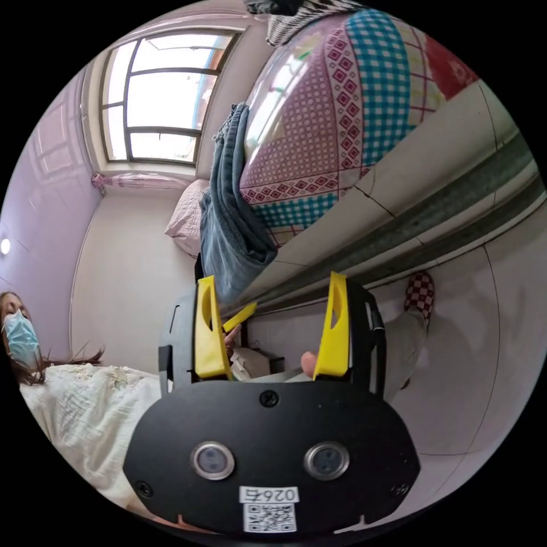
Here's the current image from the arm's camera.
Question: Give the 3D distance separating the point at (275, 367) and the point at (183, 227). (in cm) Spell it out.
Answer: One hundred ninety-one centimetres.

Question: Give the 3D distance separating the point at (247, 335) and the point at (162, 292). (in cm) Spell it out.
Answer: One hundred forty-one centimetres.

Question: Give the 3D distance separating the point at (391, 239) and the point at (165, 203). (in cm) Spell it out.
Answer: Three hundred centimetres.

Question: Need the camera-distance difference: the point at (275, 367) minus the point at (367, 216). (in cm) Spell it out.
Answer: One hundred seventeen centimetres.

Question: I want to know how far the point at (162, 292) is from the camera. (in cm) Spell it out.
Answer: One hundred ninety-six centimetres.

Question: So how much further back is the point at (165, 203) than the point at (391, 239), then? (in cm) Spell it out.
Answer: One hundred ninety-one centimetres.

Question: Which has the larger distance to the camera, the point at (247, 335) or the point at (183, 227)?
Answer: The point at (247, 335).

